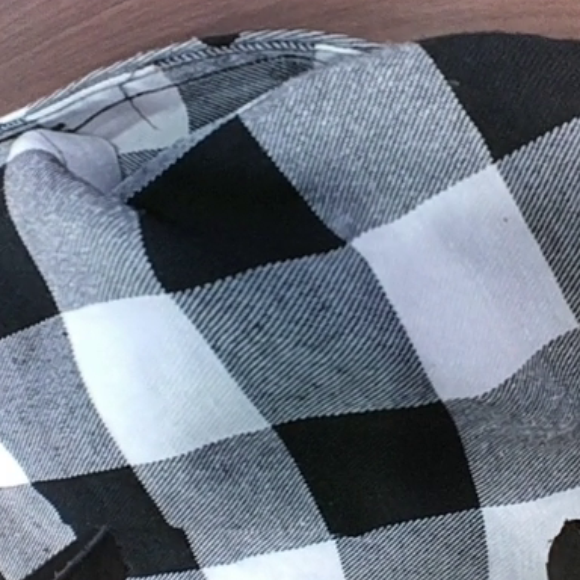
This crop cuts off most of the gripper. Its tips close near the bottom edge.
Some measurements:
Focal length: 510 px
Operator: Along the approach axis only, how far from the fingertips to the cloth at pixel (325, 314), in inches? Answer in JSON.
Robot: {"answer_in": 1.2}
